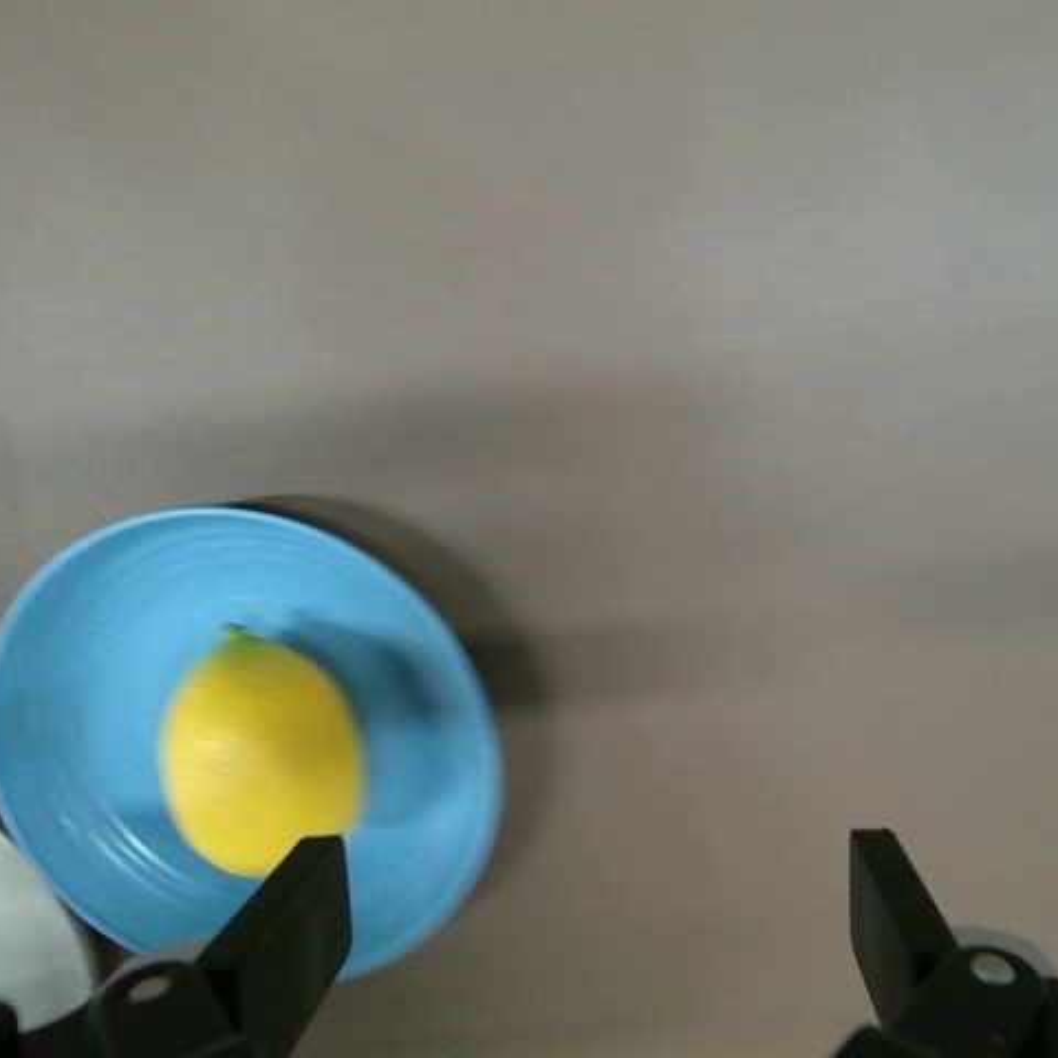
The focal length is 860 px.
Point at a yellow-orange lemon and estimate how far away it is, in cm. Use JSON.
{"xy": [263, 757], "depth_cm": 28.7}
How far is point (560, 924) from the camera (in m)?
0.363
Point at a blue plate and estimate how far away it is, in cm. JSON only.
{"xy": [102, 640], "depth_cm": 33.1}
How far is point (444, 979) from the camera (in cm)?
37.2
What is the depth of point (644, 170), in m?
0.297
